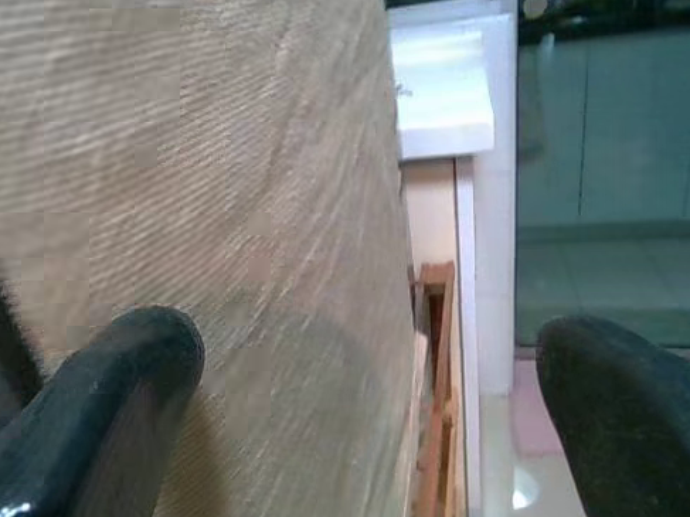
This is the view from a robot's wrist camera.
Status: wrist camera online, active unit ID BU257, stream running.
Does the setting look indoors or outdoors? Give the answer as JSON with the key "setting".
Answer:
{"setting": "indoors"}
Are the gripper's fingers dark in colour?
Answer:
Yes, they are dark.
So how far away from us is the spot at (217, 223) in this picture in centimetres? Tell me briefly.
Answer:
That's 12.1 cm.
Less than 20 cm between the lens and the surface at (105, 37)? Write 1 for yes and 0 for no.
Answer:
1
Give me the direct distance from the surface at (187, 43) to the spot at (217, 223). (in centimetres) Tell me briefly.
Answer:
3.6 cm or so.
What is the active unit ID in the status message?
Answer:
BU257
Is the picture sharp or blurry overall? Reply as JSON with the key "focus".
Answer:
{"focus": "blurry"}
